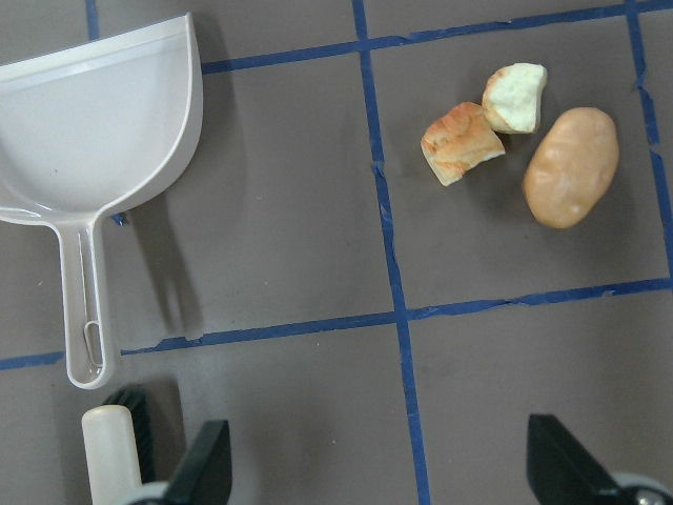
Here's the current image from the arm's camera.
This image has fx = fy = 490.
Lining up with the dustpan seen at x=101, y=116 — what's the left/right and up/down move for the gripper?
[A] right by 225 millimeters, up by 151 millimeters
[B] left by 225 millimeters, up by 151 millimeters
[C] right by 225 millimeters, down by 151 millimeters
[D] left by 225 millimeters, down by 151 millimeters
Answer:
[B] left by 225 millimeters, up by 151 millimeters
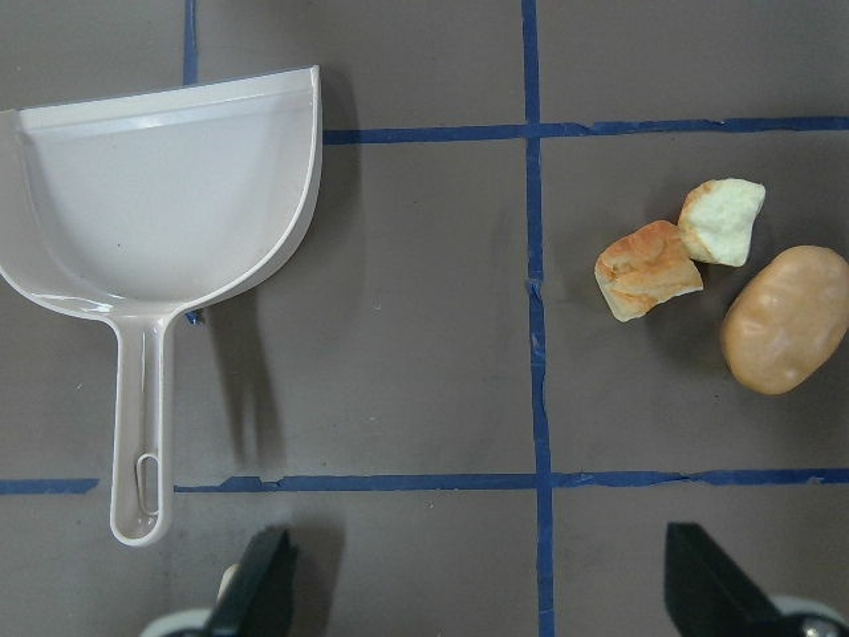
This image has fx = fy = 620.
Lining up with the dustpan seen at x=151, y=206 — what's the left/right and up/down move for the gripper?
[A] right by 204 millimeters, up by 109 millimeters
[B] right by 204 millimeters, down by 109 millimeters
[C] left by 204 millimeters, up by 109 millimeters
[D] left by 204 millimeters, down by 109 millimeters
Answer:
[C] left by 204 millimeters, up by 109 millimeters
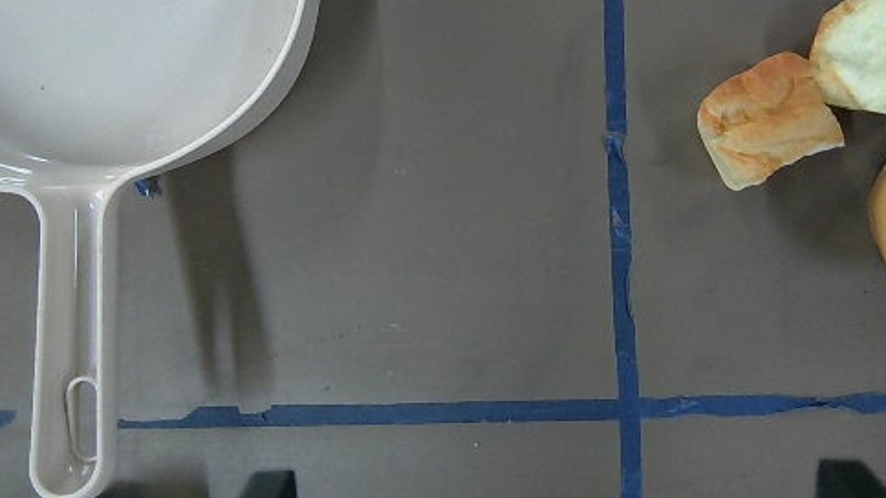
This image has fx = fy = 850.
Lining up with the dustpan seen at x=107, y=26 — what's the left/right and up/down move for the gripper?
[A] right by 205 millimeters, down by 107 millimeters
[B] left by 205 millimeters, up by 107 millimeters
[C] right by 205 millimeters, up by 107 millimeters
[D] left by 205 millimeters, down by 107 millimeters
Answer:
[B] left by 205 millimeters, up by 107 millimeters
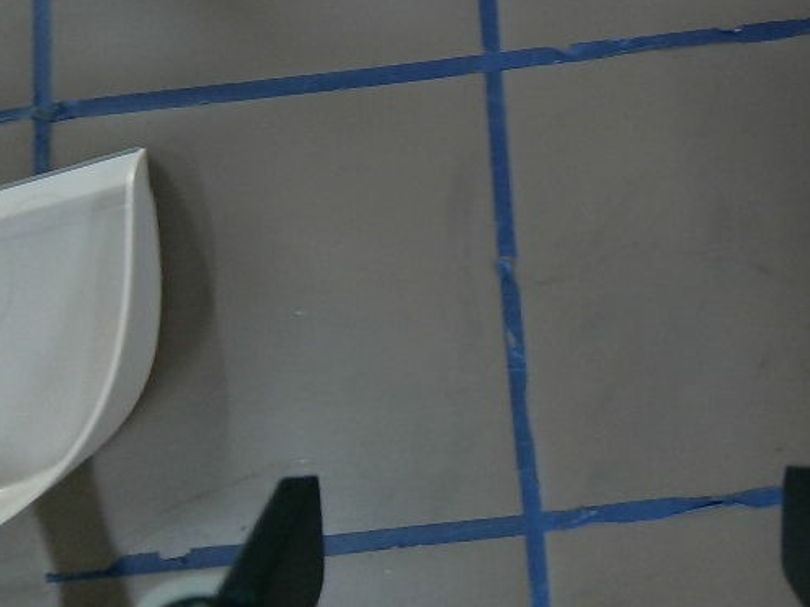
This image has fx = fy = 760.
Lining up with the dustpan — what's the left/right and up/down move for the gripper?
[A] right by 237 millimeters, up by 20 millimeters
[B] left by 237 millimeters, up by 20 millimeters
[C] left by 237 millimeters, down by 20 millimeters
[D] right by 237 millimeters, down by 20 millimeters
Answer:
[B] left by 237 millimeters, up by 20 millimeters
